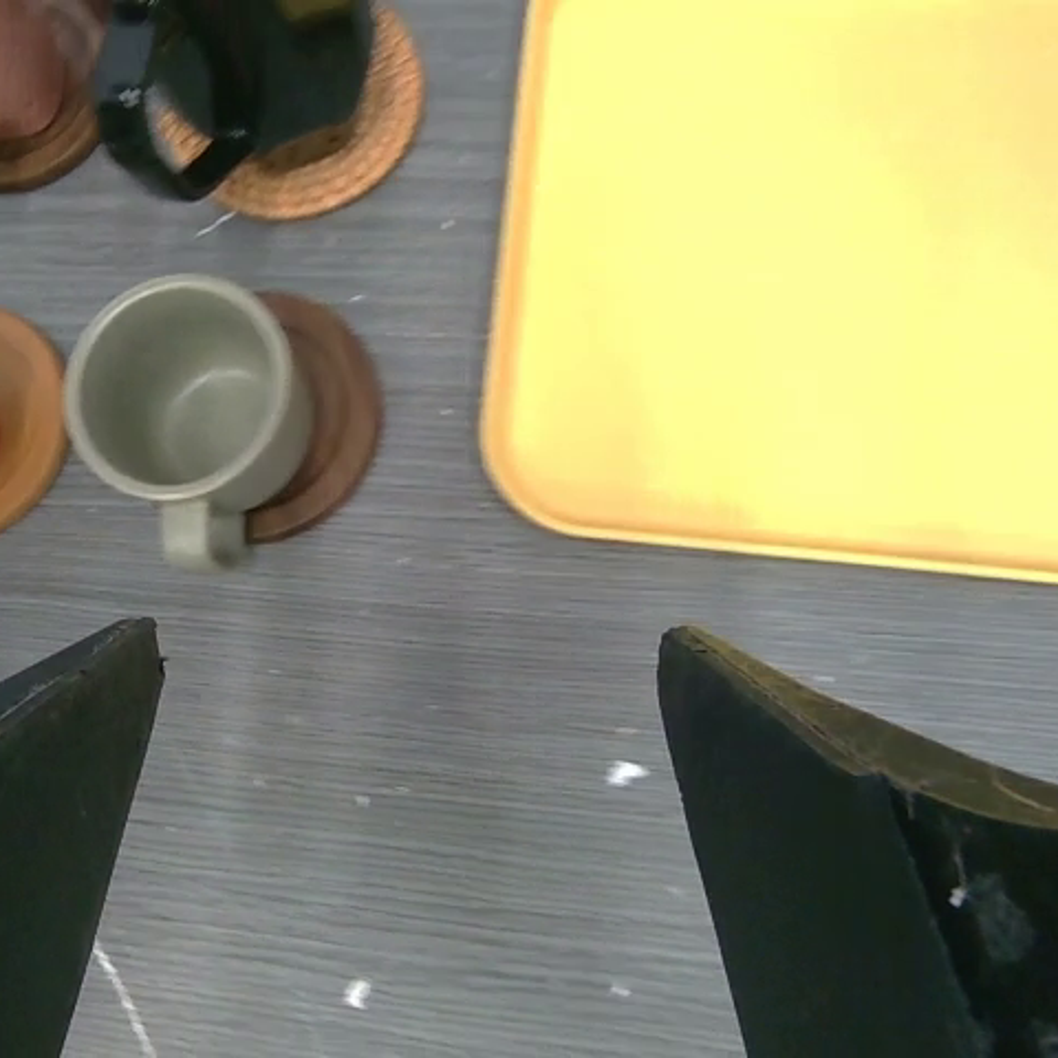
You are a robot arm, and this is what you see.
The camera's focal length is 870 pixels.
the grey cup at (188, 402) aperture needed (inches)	2.5
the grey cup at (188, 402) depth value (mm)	302
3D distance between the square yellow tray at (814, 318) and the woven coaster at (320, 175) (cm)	17.9
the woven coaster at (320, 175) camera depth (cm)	31.3
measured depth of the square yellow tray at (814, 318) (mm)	285
